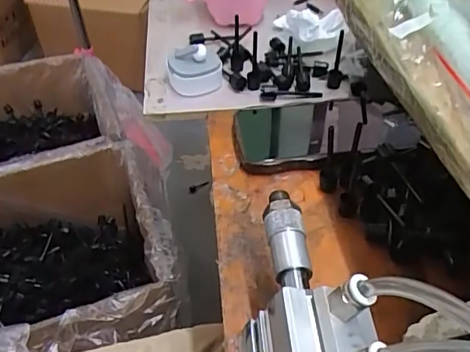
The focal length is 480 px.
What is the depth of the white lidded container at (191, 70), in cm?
49.5
